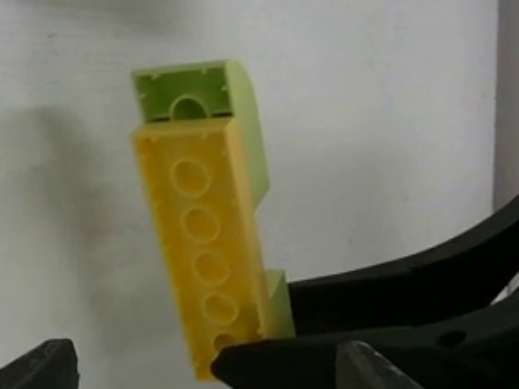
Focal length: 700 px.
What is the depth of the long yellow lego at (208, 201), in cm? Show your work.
Physical size ~ 8.9 cm
Opposite edges: (183, 66), (234, 343)
Size in the image = sqrt((234 - 183)**2 + (343 - 66)**2) = 282 px
Distance from the camera = focal length * physical size / size in the image = 700 * 8.9 / 282 = 22.1 cm
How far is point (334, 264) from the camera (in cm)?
41.4
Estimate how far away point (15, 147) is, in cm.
22.4
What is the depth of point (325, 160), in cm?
39.2
